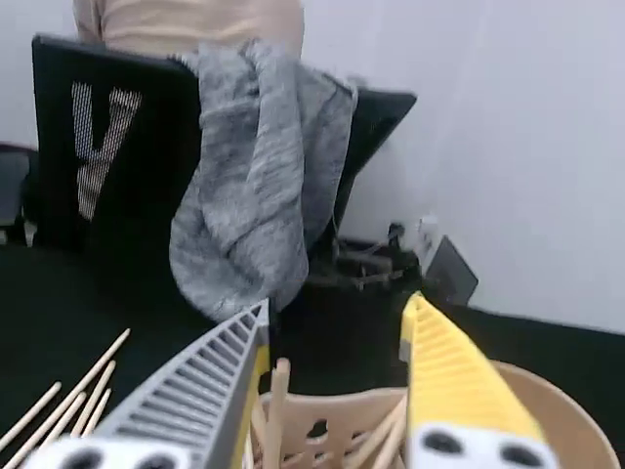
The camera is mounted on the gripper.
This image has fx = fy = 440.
In camera coordinates, point (604,369) has a depth of 543mm.
In camera coordinates, point (26,249) has a depth of 494mm.
In camera coordinates, point (374,361) has a depth of 462mm.
In camera coordinates, point (213,290) has a depth of 434mm.
In camera coordinates, point (582,357) has a depth of 556mm.
In camera coordinates, point (495,130) has a depth of 1361mm.
